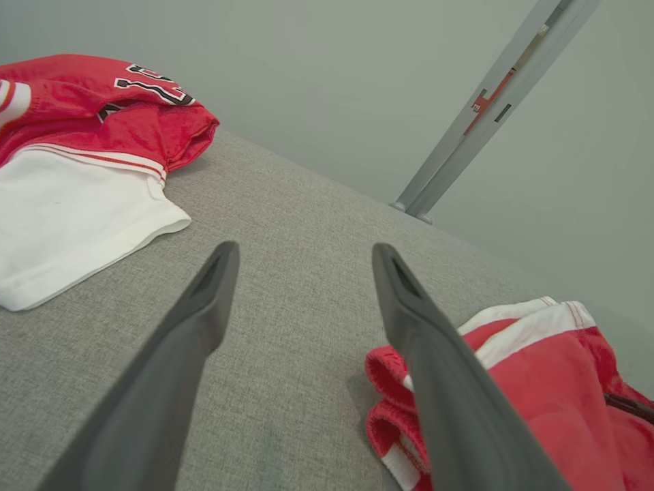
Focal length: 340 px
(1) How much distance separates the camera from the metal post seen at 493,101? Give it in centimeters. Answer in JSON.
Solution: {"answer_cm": 59.4}
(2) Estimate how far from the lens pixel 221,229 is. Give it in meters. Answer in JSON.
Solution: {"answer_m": 0.257}
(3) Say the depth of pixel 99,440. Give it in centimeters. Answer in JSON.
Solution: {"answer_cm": 5.0}
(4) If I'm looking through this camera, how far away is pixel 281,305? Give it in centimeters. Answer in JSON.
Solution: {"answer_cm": 23.1}
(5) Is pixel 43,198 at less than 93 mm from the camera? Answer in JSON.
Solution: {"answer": false}
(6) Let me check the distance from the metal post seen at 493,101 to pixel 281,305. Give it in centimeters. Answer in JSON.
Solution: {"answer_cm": 56.8}
